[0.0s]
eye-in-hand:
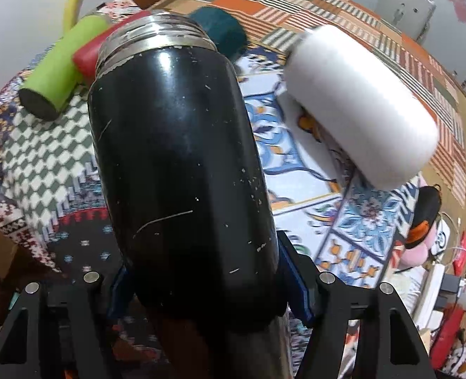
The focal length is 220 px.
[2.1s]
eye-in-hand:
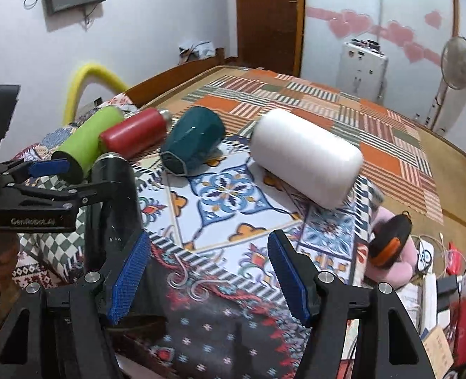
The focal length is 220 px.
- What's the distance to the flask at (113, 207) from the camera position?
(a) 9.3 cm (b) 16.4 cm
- b
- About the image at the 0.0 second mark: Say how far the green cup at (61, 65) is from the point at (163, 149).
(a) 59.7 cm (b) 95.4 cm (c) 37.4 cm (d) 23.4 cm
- d
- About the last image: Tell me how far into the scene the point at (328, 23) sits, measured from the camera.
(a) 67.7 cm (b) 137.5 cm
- b
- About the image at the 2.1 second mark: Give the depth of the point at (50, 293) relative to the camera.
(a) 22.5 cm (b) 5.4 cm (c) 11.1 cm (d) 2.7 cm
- b
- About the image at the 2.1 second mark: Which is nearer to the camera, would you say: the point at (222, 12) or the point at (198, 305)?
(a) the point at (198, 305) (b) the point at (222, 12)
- a
